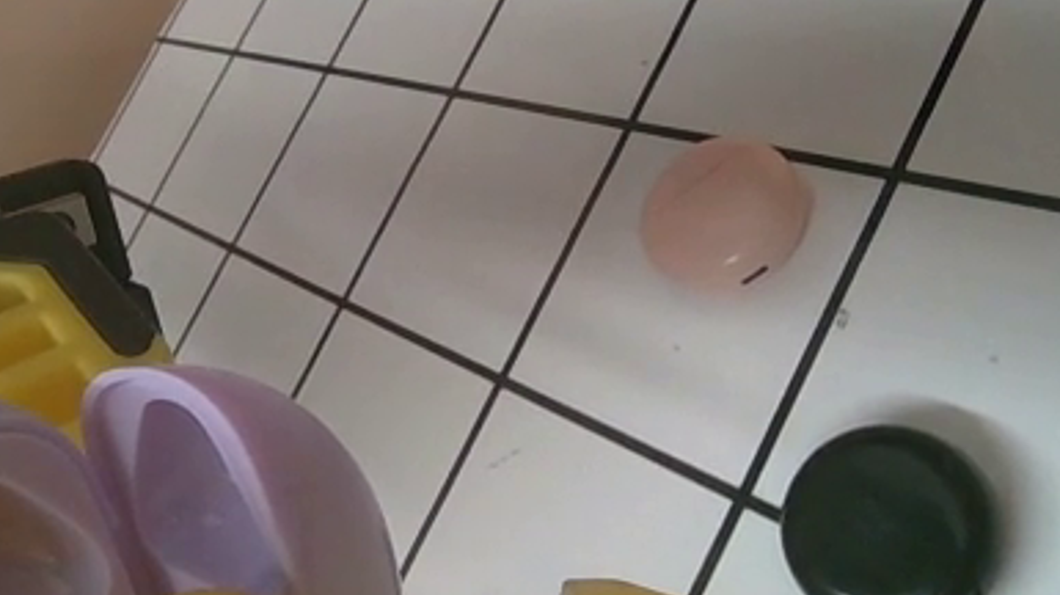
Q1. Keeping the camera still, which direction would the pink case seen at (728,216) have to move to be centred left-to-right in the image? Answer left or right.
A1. Left

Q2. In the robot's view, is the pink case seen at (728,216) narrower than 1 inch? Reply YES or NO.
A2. NO

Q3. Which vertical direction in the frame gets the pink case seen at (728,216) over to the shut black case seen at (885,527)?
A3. Down

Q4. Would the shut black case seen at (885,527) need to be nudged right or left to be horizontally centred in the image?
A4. Left

